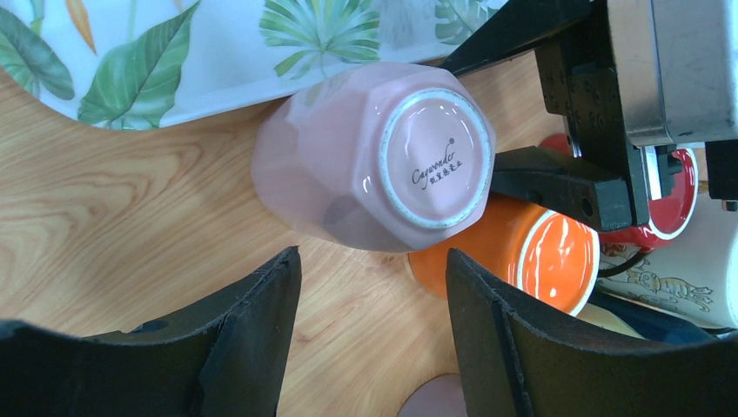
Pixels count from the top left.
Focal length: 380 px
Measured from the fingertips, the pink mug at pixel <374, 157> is 50mm away.
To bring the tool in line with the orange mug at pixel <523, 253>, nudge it right.
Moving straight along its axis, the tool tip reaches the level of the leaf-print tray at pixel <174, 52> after 92mm.
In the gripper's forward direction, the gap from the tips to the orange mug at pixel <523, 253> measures 22mm.
